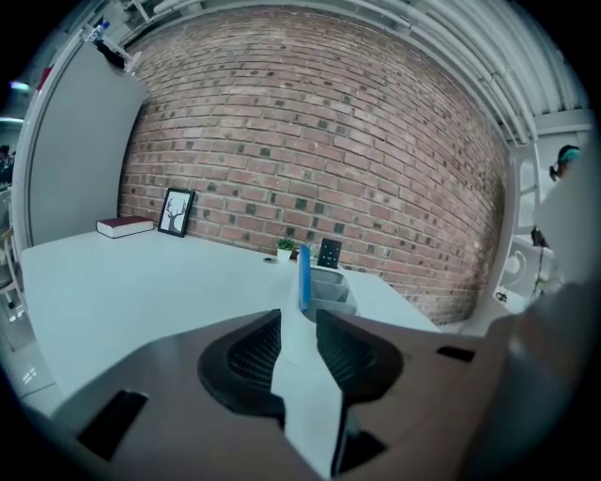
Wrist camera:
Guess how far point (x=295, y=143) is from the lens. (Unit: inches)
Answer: ~20 inches.
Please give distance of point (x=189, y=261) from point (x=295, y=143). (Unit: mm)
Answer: ~570 millimeters.
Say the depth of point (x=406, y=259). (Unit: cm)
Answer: ~64 centimeters.
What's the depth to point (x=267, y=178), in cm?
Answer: ~53 centimeters.
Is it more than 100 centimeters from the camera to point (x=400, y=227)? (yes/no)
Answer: No.
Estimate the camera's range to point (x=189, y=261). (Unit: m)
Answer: ~0.35 meters.
